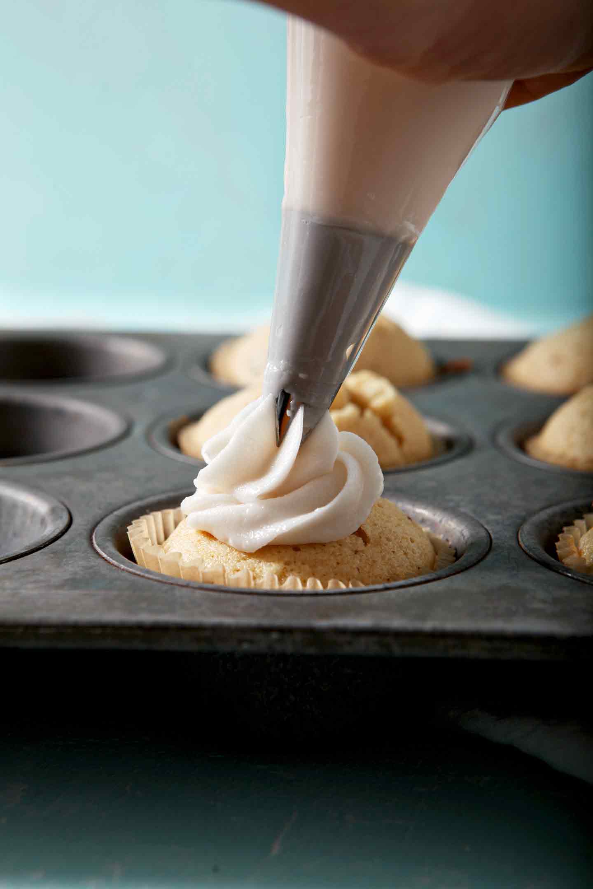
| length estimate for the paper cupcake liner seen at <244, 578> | 0.058 m |
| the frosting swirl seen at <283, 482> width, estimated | 0.035 m |
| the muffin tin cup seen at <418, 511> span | 0.076 m |
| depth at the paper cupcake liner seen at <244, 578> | 0.273 m |
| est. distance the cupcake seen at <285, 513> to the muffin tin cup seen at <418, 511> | 0.047 m |
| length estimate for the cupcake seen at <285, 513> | 0.056 m |
